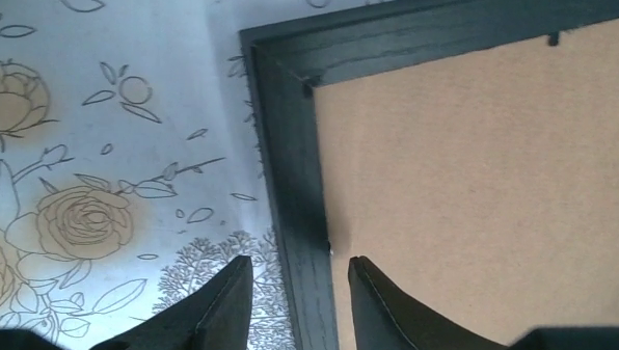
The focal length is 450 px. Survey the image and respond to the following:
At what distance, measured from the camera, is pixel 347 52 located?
13.1cm

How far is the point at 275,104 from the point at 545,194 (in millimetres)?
132

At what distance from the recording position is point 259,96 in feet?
0.42

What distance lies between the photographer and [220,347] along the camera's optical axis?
3.47 inches

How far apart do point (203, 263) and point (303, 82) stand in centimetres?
7.0

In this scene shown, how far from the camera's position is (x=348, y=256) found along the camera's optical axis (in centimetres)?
17.3

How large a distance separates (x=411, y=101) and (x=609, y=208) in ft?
0.44

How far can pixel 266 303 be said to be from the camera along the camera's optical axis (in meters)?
0.17

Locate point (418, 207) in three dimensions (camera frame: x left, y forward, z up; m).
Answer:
(-0.042, 0.172, -0.013)

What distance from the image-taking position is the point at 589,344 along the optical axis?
0.106ft

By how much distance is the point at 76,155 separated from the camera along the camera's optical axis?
0.12 meters

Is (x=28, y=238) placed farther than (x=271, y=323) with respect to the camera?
No

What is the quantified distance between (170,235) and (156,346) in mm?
75

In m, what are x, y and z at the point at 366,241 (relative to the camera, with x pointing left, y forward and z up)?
(-0.022, 0.173, -0.026)

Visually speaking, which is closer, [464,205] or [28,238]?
[28,238]

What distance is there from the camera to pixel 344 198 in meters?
0.16

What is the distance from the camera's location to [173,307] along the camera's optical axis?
0.09 metres

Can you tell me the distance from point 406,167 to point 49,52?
11.5 centimetres

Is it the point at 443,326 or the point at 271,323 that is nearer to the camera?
the point at 443,326

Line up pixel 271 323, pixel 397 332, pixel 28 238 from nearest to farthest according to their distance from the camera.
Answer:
pixel 397 332
pixel 28 238
pixel 271 323

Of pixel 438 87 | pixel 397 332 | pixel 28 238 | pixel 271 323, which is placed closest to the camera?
pixel 397 332

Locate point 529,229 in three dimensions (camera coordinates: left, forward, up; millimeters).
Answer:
(-100, 201, -25)
